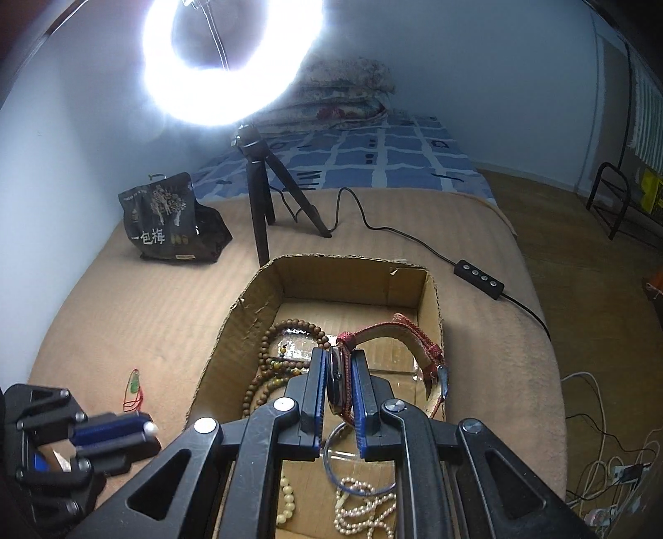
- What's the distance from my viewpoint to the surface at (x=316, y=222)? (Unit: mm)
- 374 millimetres
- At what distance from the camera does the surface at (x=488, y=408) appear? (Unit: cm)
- 18.7 centimetres
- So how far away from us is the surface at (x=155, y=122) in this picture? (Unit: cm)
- 58.6 centimetres
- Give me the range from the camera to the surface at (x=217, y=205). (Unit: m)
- 0.528 metres
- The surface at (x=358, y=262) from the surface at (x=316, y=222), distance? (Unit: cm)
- 15.7 centimetres
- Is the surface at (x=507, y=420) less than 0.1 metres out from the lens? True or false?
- False
